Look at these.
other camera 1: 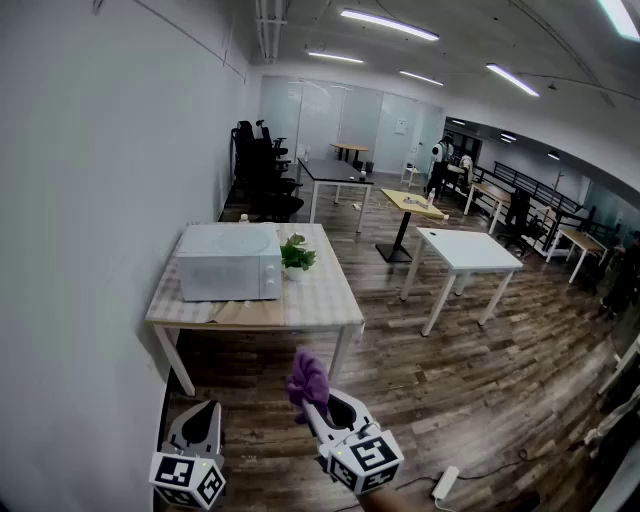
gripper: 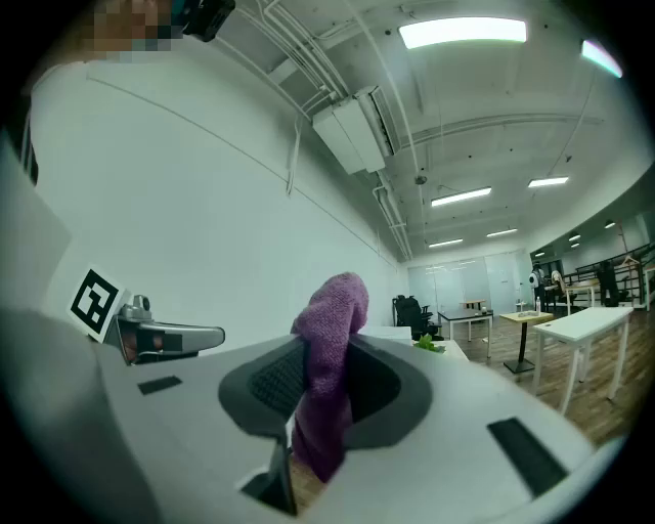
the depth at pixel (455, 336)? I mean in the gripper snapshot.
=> Around 322.4 cm.
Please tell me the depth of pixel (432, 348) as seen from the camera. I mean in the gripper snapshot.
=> Around 69.2 cm.
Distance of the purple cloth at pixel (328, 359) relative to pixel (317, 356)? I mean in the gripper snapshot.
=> Around 0.6 cm.
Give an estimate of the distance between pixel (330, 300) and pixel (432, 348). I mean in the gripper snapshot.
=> Around 95.9 cm.
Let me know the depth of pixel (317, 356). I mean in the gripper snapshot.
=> Around 8.4 cm.
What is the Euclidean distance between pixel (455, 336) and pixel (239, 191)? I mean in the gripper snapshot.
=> Around 533.4 cm.
